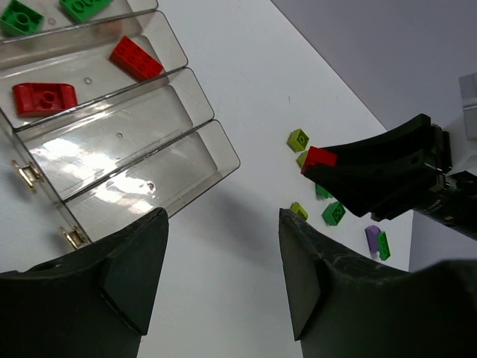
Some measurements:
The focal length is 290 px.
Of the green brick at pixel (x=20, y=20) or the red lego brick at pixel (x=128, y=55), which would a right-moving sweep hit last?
The red lego brick.
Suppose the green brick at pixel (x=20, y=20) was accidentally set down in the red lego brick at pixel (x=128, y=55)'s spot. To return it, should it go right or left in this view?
Left.
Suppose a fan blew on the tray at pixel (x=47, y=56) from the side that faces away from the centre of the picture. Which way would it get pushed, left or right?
Right.
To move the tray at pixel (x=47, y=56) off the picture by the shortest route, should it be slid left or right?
Left.
